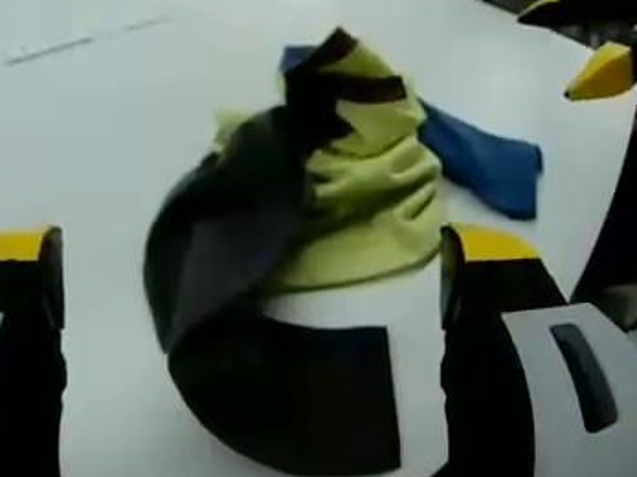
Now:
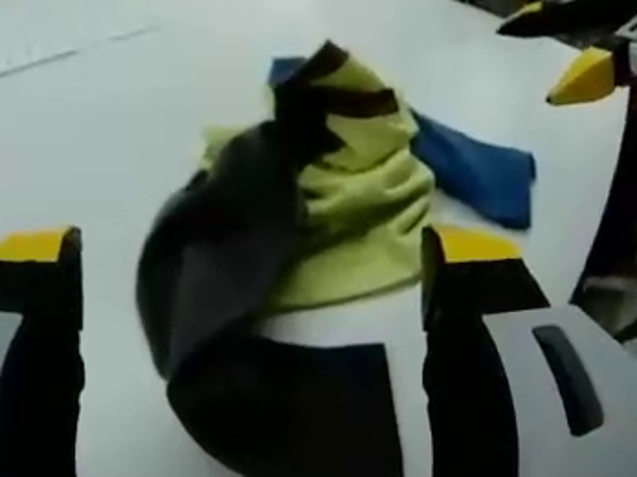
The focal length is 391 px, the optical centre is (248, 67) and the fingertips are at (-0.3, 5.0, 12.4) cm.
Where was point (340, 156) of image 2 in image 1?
[349, 142]
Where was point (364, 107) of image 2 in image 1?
[372, 93]
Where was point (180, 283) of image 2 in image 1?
[188, 260]
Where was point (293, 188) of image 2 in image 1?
[302, 171]
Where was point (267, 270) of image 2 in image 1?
[273, 251]
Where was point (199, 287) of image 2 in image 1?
[206, 264]
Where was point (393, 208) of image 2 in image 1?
[400, 193]
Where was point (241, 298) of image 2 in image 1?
[246, 276]
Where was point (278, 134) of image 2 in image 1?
[287, 119]
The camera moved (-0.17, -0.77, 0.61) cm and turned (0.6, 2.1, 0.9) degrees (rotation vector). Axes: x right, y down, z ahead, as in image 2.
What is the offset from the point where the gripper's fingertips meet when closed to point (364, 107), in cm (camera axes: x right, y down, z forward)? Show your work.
Same point in image 1: (372, 93)
Lens distortion: small
Corrected for the turn = (372, 93) rotated by (-0.6, -2.1, -0.9) degrees = (357, 95)
Shift in y = 95 - 107 = -12 px
Pixels from centre = 95 - 67 = 28 px
Depth = (focal length * move down - pixels from centre * move ahead) / shift = (391 * (-0.77) - 28 * 0.61) / (-12) = (-301.07 - 17.08) / (-12) = -318.15 / (-12) = 26.5 cm
Right of the camera: about 8.2 cm
Down from the camera: about 2.8 cm
From the fingertips = (right, down, depth) - fingertips = (8.2, 2.8, 26.5) - (-0.3, 5.0, 12.4) = (8.5, -2.2, 14.1) cm
Between the fingers? no
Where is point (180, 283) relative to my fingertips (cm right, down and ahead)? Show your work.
Same point in image 1: (188, 260)
Lens distortion: too large to triangulate
Depth by eye: about 18.9 cm
Right of the camera: about -3.7 cm
Down from the camera: about 11.9 cm
From the fingertips = (right, down, depth) - fingertips = (-3.7, 11.9, 18.9) - (-0.3, 5.0, 12.4) = (-3.4, 6.9, 6.5) cm
Between the fingers? no
